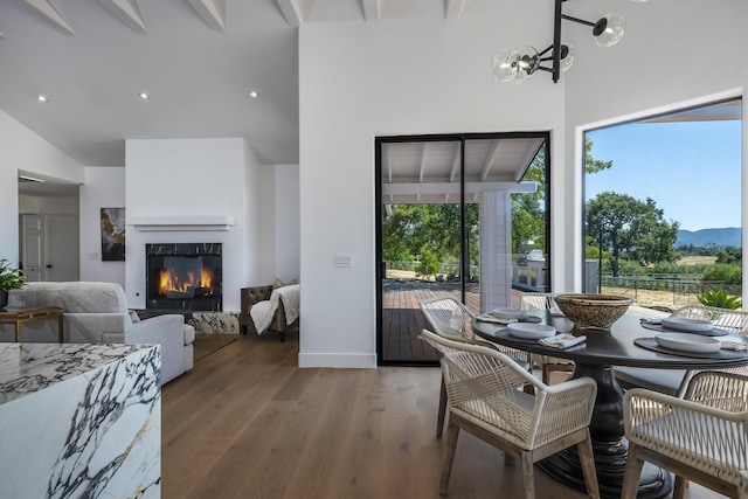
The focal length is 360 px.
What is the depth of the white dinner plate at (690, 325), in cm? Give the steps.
Endpoints: (661, 322), (713, 328)
True span: about 27.8 cm
Apparent span = sqrt((713 - 661)^2 + (328 - 322)^2) = 52 px
Distance = focal length * true span / apparent span = 360 * 27.8 / 52 = 192.5 cm
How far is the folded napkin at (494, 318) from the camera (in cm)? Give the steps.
Endpoints: (475, 316), (516, 321)
True span: about 25.4 cm
Apparent span = sqrt((516 - 475)^2 + (321 - 316)^2) = 41 px
Distance = focal length * true span / apparent span = 360 * 25.4 / 41 = 223.0 cm
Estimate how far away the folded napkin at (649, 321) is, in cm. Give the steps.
Endpoints: (640, 321), (662, 322)
True span: about 12.7 cm
Apparent span = sqrt((662 - 640)^2 + (322 - 321)^2) = 22 px
Distance = focal length * true span / apparent span = 360 * 12.7 / 22 = 207.8 cm
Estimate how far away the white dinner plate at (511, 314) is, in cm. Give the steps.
Endpoints: (490, 312), (527, 315)
True span: about 23.3 cm
Apparent span = sqrt((527 - 490)^2 + (315 - 312)^2) = 37 px
Distance = focal length * true span / apparent span = 360 * 23.3 / 37 = 226.7 cm
